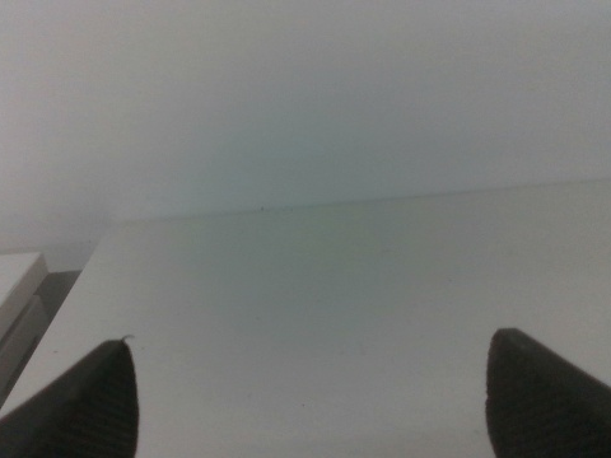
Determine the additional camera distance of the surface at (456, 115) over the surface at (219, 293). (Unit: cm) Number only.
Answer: 11.0
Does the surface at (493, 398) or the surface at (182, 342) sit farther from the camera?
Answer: surface at (182, 342)
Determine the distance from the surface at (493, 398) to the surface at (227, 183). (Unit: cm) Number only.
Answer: 53.9
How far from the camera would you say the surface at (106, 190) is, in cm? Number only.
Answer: 63.1
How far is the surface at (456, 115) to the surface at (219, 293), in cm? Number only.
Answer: 31.2
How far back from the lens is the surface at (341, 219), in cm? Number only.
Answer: 61.3
